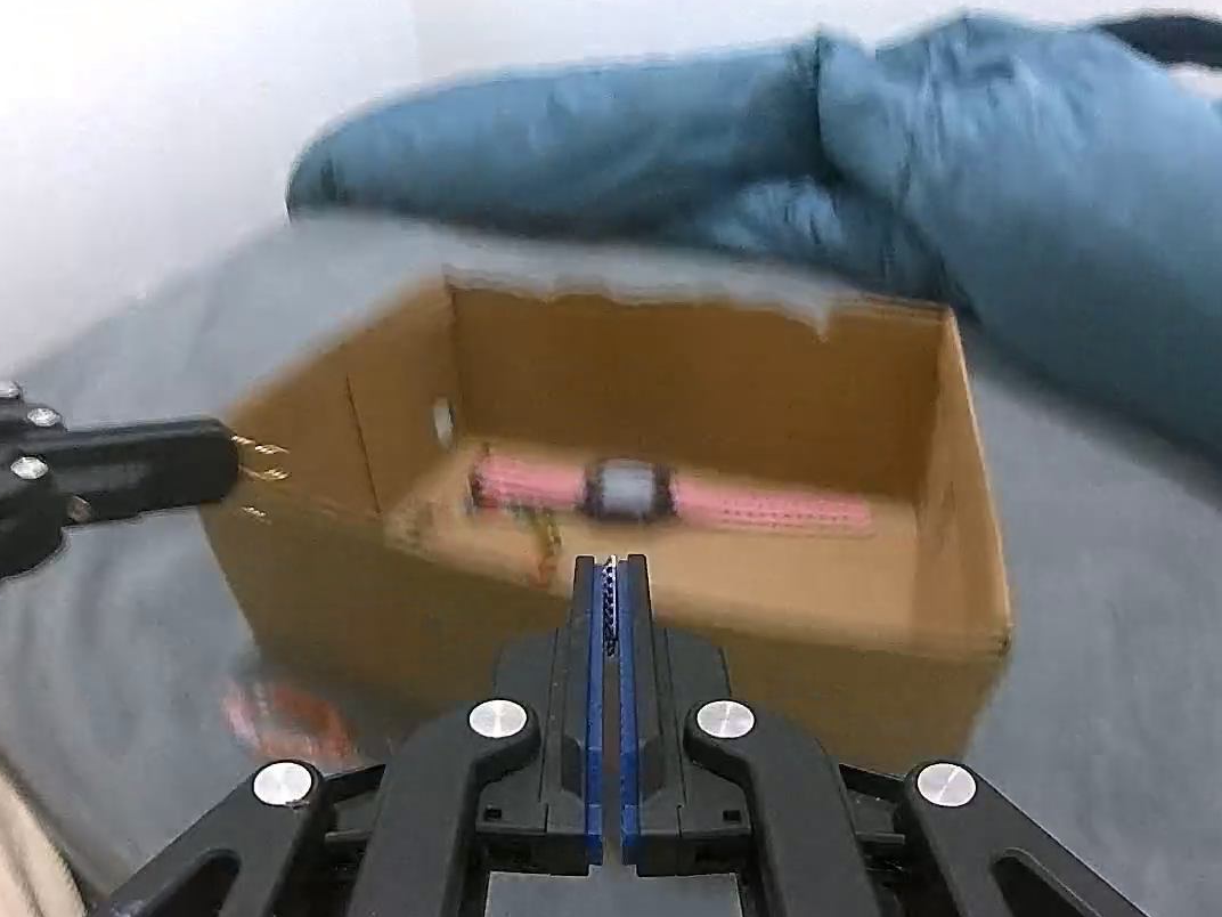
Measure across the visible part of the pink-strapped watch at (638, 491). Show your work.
Physical size ≈ 22.6 cm
Edge pixels: (469, 482), (868, 505)
Size in the image = √((868 - 469)² + (505 - 482)²) = 400 px
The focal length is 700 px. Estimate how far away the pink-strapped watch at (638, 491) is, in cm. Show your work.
Depth = focal length · physical size / size in the image = 700 · 22.6 / 400 = 39.6 cm
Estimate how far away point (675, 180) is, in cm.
74.7
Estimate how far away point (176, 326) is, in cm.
67.5
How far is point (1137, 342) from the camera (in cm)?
36.2
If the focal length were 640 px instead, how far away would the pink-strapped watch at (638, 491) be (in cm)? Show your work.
Depth = focal length · physical size / size in the image = 640 · 22.6 / 400 = 36.2 cm
